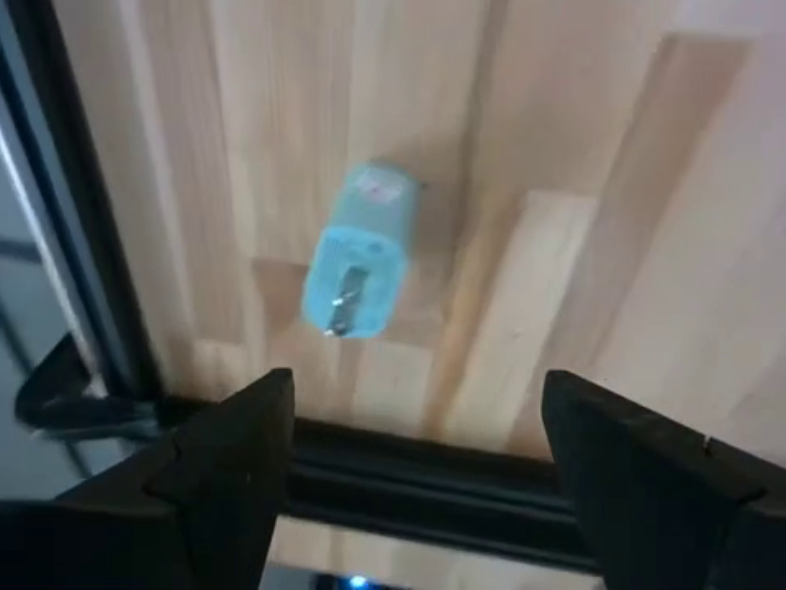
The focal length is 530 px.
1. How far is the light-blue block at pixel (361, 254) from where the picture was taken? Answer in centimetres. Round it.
approximately 16 centimetres
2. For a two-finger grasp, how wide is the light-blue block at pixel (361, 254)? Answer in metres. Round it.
approximately 0.03 metres
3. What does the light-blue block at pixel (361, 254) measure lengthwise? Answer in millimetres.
approximately 62 millimetres
